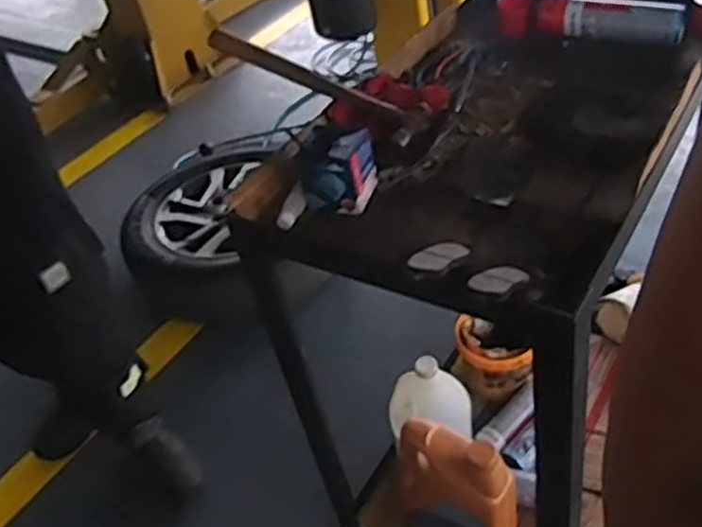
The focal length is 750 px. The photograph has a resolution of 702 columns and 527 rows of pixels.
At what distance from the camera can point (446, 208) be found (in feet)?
3.029

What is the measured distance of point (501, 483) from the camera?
1.174 metres

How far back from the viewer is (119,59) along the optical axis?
9.127ft

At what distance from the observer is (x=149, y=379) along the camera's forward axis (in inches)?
62.88

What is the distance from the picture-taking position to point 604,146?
92.9 centimetres

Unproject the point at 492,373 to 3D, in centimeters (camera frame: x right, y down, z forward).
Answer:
(28.4, 21.9, 147.4)

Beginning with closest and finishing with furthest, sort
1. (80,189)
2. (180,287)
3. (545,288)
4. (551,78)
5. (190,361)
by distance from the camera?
(545,288)
(551,78)
(190,361)
(180,287)
(80,189)

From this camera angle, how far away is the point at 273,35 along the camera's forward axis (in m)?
2.823

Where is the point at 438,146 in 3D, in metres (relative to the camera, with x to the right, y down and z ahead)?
(0.121, -0.159, 1.016)

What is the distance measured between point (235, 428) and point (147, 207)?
0.665 metres

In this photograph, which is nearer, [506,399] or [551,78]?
[551,78]

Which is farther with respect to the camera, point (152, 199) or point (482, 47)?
point (152, 199)

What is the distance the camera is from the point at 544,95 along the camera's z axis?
107.8cm

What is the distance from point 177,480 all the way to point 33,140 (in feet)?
2.287

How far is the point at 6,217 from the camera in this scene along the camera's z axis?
1.288m

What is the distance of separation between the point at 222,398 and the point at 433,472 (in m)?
0.619

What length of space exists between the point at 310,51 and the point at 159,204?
1.039 meters

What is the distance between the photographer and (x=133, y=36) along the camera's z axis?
2.638m

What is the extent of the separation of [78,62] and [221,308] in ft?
4.210

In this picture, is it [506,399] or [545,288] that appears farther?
[506,399]

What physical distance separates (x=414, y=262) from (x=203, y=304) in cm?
115.4

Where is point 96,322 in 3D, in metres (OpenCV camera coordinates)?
(-0.462, 0.110, 1.519)

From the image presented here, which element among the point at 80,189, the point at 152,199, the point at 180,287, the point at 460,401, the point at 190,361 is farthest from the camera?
the point at 80,189
